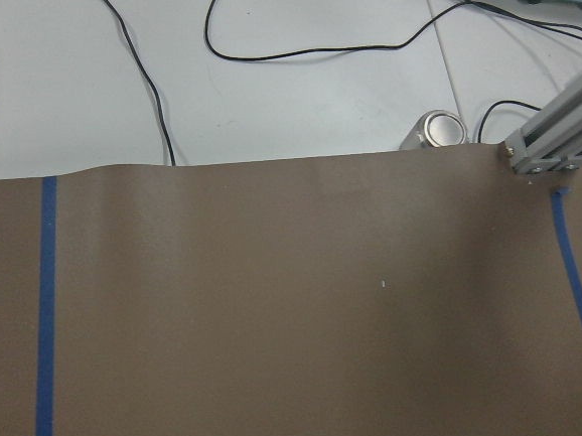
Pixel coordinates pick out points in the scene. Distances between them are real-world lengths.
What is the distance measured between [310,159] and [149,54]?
22.6 cm

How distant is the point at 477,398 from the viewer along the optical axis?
1.183 feet

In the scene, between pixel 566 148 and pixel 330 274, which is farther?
pixel 566 148

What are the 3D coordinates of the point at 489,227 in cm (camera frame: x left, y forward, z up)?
(-16.9, 39.7, -0.8)

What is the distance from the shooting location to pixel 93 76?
46.4 cm

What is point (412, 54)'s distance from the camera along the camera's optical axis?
550mm

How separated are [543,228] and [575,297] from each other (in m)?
0.07

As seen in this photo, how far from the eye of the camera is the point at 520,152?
41.0 centimetres

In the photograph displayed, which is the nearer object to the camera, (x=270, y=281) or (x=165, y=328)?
(x=165, y=328)

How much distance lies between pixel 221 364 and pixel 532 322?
256 millimetres

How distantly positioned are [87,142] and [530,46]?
20.93 inches

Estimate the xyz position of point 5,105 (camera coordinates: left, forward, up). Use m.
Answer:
(0.266, 0.438, 0.105)

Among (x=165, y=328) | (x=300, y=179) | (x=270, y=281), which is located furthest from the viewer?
(x=300, y=179)

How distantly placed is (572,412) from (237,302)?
0.29 meters

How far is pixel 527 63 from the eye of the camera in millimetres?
580

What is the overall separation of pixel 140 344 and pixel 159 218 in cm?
9.0

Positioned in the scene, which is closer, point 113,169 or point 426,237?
point 113,169

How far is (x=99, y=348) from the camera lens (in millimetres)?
314

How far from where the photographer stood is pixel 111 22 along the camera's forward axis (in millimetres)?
484

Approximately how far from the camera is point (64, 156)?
43.4cm

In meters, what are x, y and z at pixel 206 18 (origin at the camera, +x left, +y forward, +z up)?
(0.090, 0.505, 0.213)

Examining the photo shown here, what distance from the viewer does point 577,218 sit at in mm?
418

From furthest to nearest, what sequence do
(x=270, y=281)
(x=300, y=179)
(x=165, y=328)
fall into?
(x=300, y=179) → (x=270, y=281) → (x=165, y=328)
